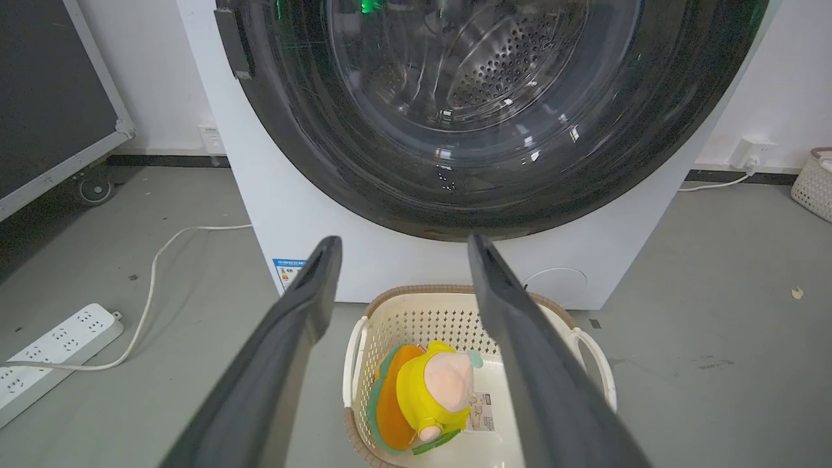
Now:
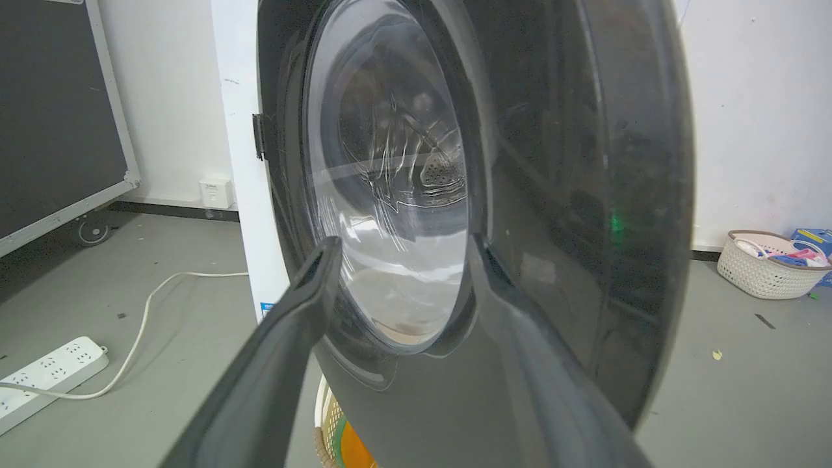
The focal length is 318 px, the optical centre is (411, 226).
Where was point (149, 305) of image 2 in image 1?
[160, 265]
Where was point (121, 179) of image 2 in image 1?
[112, 130]
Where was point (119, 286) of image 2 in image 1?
[129, 246]
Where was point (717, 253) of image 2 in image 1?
[794, 176]
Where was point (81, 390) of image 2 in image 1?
[97, 360]
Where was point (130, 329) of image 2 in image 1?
[142, 291]
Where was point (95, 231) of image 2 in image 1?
[97, 189]
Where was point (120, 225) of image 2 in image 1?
[125, 181]
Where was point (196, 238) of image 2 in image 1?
[204, 188]
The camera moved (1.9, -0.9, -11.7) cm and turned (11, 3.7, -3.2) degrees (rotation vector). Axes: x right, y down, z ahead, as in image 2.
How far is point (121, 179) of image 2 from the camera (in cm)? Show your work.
Match in image 1: (112, 130)
Lens distortion: too large to triangulate
Depth by eye ≈ 97.8 cm
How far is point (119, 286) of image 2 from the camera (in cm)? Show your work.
Match in image 1: (129, 246)
Lens distortion: too large to triangulate
Depth by eye ≈ 81.8 cm
